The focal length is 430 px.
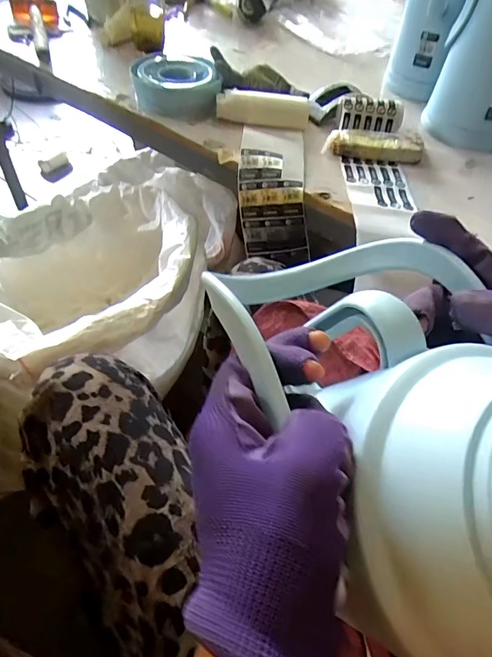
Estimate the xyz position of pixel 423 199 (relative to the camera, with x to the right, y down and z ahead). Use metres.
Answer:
(0.255, -0.186, 0.621)

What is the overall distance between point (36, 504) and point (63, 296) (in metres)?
0.41

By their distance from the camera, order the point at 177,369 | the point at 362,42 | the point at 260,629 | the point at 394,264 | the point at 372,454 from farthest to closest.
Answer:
the point at 362,42
the point at 177,369
the point at 394,264
the point at 372,454
the point at 260,629

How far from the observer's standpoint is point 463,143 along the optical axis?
0.72 meters

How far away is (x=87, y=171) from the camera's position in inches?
66.32

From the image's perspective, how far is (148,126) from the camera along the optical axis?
715mm

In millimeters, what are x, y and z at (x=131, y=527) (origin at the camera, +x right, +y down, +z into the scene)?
(-96, 167, 363)

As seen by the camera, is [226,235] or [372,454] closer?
[372,454]

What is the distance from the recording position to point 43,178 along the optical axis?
1.64 metres

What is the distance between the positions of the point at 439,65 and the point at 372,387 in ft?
2.64

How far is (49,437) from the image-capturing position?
40.5 centimetres

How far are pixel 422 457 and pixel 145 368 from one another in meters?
0.47

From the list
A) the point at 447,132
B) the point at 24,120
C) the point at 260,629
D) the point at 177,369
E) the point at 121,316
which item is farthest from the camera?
the point at 24,120

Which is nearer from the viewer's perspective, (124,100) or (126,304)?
(126,304)

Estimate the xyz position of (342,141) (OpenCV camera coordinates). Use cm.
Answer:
(15.1, -29.4, 67.9)

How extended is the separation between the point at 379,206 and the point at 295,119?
0.24m

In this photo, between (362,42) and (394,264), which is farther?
(362,42)

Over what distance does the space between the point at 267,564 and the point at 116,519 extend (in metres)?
0.26

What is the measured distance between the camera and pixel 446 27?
28.86 inches

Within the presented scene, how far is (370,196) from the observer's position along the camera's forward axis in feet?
2.03

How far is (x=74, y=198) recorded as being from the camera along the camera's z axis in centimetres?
71.5

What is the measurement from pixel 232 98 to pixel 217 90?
0.276ft
